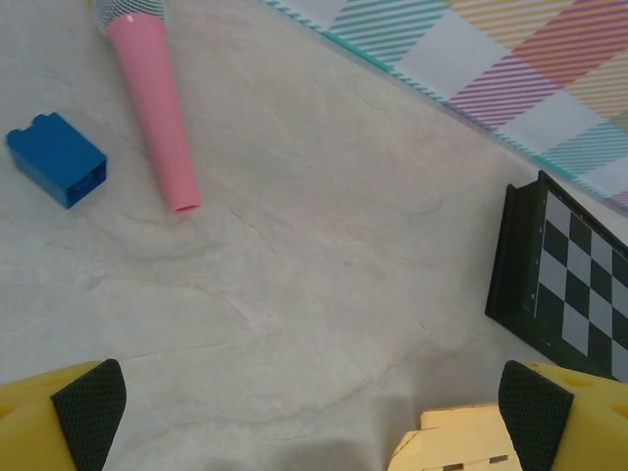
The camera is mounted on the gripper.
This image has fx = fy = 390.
Working up from the photo's lower edge, would the blue block seen at x=51, y=152 be met sooner than the pink plastic tube?

yes

If the pink plastic tube slid a bit rightward in the camera's view, would the room between it and the gripper become smaller or larger?

smaller

If a loop walks image rows from top to bottom, which of the blue block seen at x=51, y=152 or the pink plastic tube does it hit last?

the blue block

